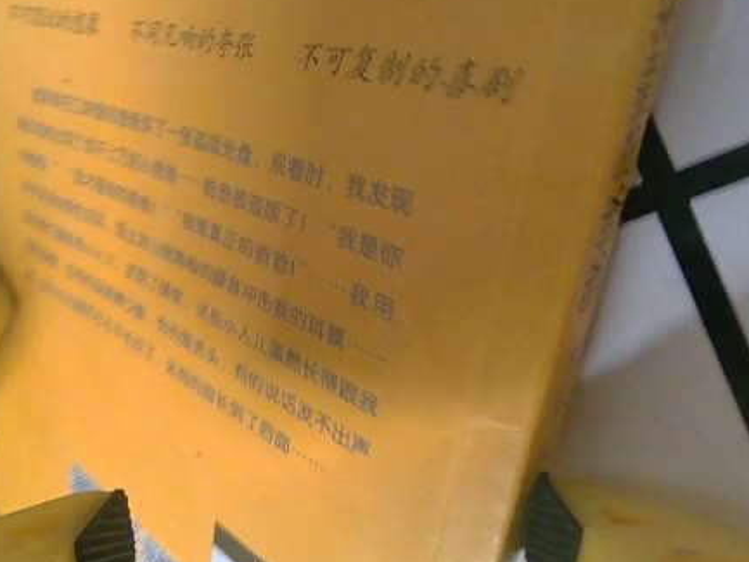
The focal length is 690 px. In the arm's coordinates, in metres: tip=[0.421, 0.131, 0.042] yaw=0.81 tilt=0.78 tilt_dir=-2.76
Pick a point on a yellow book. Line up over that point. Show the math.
Yellow book: at (313, 104)
Going straight down, the gripper lands at: (369, 495)
Error right in the image ≈ -0.009 m
Error up in the image ≈ 0.057 m
Image right, in the arm's axes = (cos(yaw), sin(yaw)) = (cos(0.81), sin(0.81)) = (0.689, 0.724)
Image up, in the arm's axes = (-sin(yaw), cos(yaw)) = (-0.724, 0.689)
Move = error right · image right + error up · image up = -0.009 · (0.689, 0.724) + 0.057 · (-0.724, 0.689) = (-0.047, 0.033) m
New position = tip + move = (0.421, 0.131) + (-0.047, 0.033) = (0.374, 0.164) m
Length of the move = √((-0.047)² + 0.033²) = 0.057 m
Lined up before moving (within 0.02 m)? 0.057 ≥ 0.02, so no
